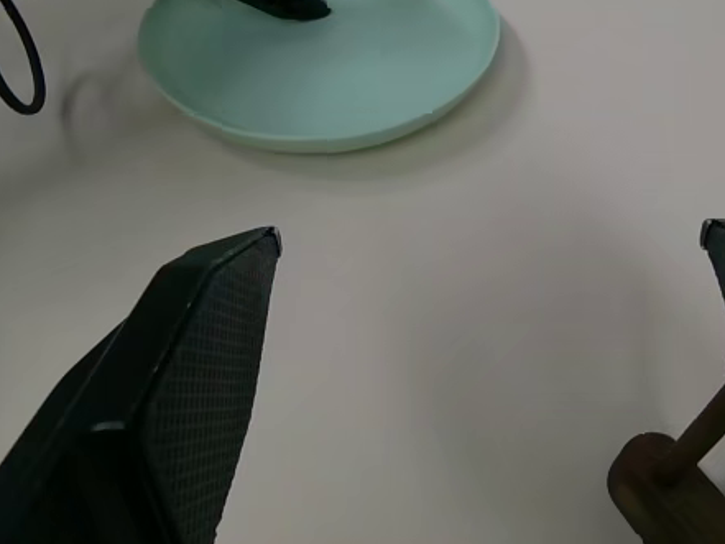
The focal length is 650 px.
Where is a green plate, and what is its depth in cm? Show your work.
Location: (350, 81)
Edge pixels: (138, 43), (497, 43)
Size in the image = 497 − 138 = 359 px
Real size ≈ 18.9 cm
Depth = focal length × real size / size in the image = 650 × 18.9 / 359 = 34.2 cm
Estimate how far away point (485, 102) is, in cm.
33.9
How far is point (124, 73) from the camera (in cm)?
35.0
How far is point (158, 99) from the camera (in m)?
0.34
